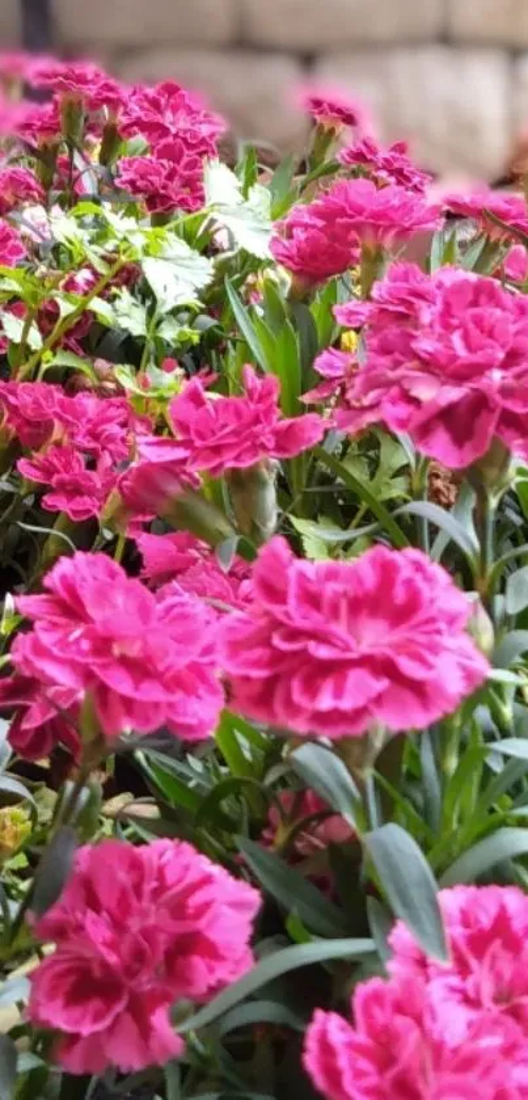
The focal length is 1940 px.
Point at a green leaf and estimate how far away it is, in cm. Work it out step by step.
Pixel: (273, 973)
Opposite edges: (178, 1028), (372, 942)
Span in pixels = sqrt((372 - 178)^2 + (1028 - 942)^2) = 212 px
Physical span ≈ 3.8 cm
Distance = focal length * physical span / span in pixels = 1940 * 3.8 / 212 = 34.8 cm
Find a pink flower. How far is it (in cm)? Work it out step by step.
Pixel: (349, 643)
Opposite edges: (220, 645), (474, 645)
Span in pixels = 474 - 220 = 254 px
Physical span ≈ 4.2 cm
Distance = focal length * physical span / span in pixels = 1940 * 4.2 / 254 = 32.1 cm
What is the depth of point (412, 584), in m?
0.324
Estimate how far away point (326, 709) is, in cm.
30.7
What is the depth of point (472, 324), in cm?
38.9
